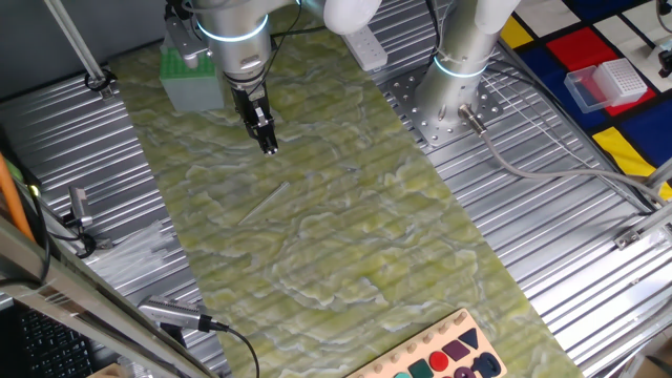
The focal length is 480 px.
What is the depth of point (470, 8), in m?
0.920
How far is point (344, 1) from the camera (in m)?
0.607
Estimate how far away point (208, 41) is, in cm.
70.1
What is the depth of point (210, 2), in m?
0.622
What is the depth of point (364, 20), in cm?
65.8
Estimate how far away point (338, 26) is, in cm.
63.7
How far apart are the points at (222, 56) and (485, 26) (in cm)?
52.9
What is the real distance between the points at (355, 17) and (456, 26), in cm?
42.2
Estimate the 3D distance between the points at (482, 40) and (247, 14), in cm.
53.7
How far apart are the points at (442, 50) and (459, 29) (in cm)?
7.7
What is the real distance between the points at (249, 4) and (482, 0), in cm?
46.1
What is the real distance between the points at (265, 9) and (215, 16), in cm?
7.7
